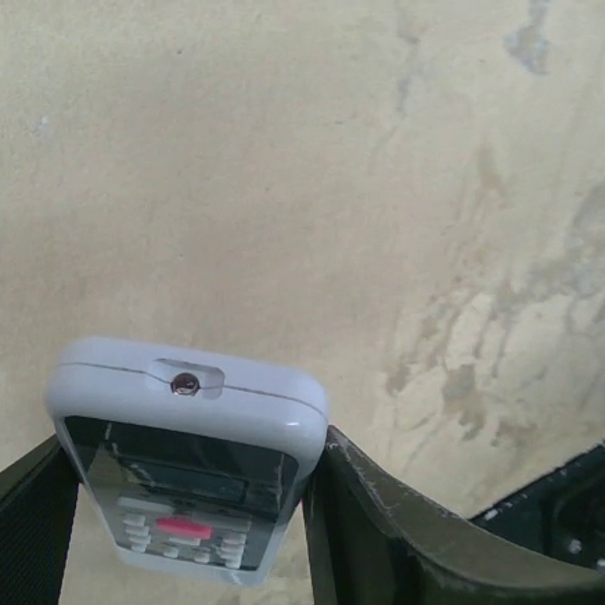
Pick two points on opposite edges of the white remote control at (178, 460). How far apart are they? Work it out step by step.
Physical size ≈ 5.0 cm
Opposite edges: (61, 440), (307, 483)
Size in the image = √((307 - 61)² + (483 - 440)²) = 250 px
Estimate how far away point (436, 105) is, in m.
0.261
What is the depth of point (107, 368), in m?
0.107
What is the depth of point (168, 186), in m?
0.210
